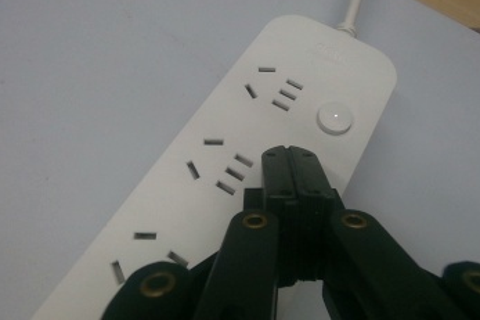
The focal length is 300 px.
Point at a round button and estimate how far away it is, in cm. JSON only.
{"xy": [334, 118], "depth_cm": 11.9}
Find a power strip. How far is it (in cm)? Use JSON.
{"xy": [238, 147], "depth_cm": 11.4}
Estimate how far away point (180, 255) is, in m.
0.097
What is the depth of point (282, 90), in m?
0.126
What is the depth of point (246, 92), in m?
0.125
